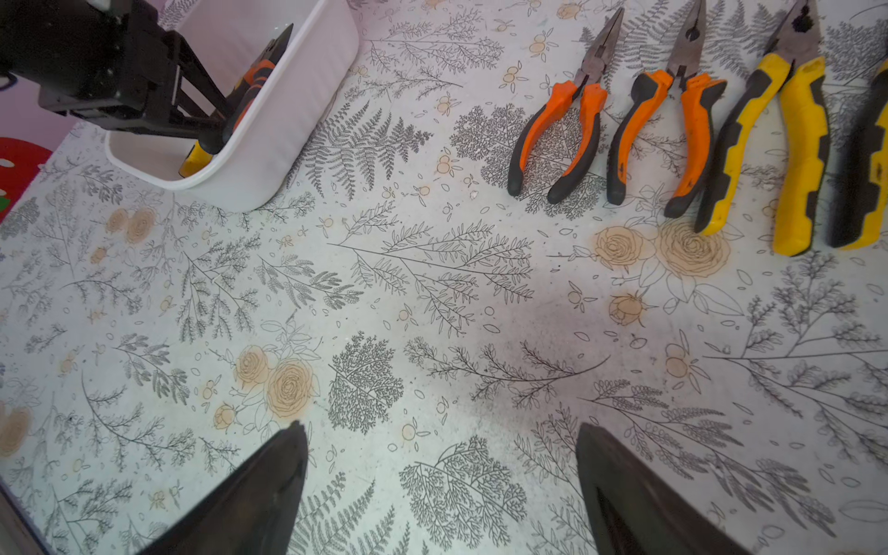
Right or left: which way to slide the gripper toward the white plastic storage box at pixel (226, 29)? Going by the photo, left.
Right or left: which way to slide the gripper toward the orange-handled pliers at pixel (565, 91)? Going by the photo, right.
Tell me the along-axis distance from the gripper's tips to the orange-handled pliers at pixel (565, 91). The orange-handled pliers at pixel (565, 91) are 199 mm ahead.
How far does the hand have to reach forward to get level with the white plastic storage box? Roughly 333 mm ahead of the tips.
Vertically, in the gripper's view, how far is the orange-handled pliers at pixel (565, 91) from the jaws' center line? You need 96 mm up.
